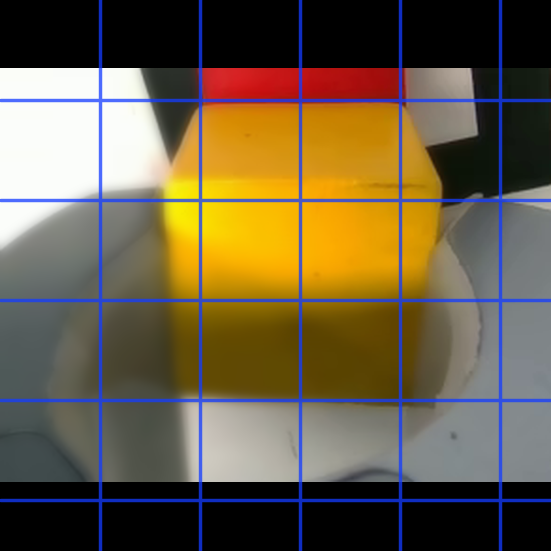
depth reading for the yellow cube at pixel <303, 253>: 10.6 cm
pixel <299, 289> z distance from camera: 10.9 cm
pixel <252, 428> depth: 24.7 cm
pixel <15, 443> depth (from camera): 7.1 cm
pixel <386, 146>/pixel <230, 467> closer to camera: Pixel <386, 146>
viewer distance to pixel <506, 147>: 19.9 cm
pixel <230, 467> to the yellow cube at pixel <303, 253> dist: 16.6 cm
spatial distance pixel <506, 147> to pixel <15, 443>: 16.1 cm
